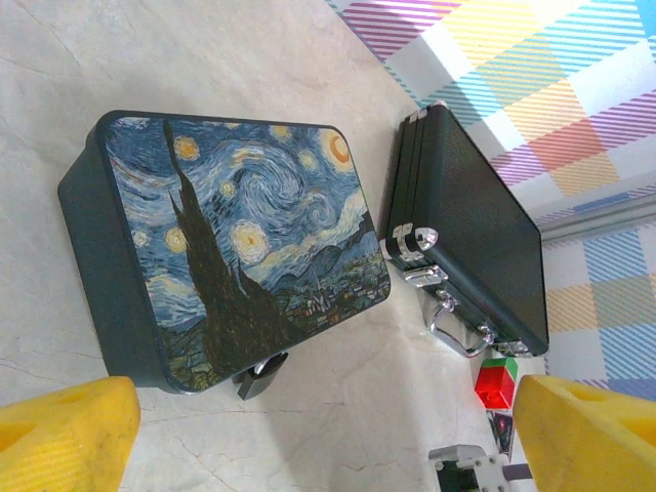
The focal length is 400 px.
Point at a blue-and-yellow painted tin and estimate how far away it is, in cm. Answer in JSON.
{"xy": [236, 246], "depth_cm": 20.2}
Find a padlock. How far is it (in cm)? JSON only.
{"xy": [260, 375], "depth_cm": 24.7}
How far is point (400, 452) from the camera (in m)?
0.365
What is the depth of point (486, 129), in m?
0.636
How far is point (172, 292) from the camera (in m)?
0.173
